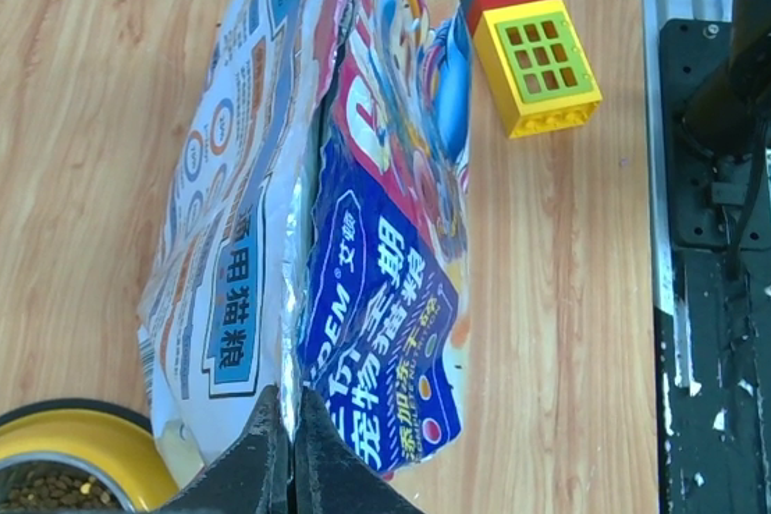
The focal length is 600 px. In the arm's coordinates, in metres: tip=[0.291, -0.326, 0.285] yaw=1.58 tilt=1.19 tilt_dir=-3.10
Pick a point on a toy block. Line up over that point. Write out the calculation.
Toy block: at (544, 87)
Where the gripper would land: (322, 472)
Offset right in the picture ≈ 0.166 m
Offset up in the picture ≈ 0.278 m
Picture right, in the arm's axes = (cos(yaw), sin(yaw)) = (cos(1.58), sin(1.58)) = (-0.009, 1.000)
Picture up, in the arm's axes = (-sin(yaw), cos(yaw)) = (-1.000, -0.009)
Move = offset right · picture right + offset up · picture up = 0.166 · (-0.009, 1.000) + 0.278 · (-1.000, -0.009) = (-0.279, 0.163) m
Goal = tip + move = (0.291, -0.326) + (-0.279, 0.163) = (0.012, -0.163) m
Distance to move = √((-0.279)² + 0.163²) = 0.323 m
Lined up already (within 0.02 m)? 0.323 ≥ 0.02, so no
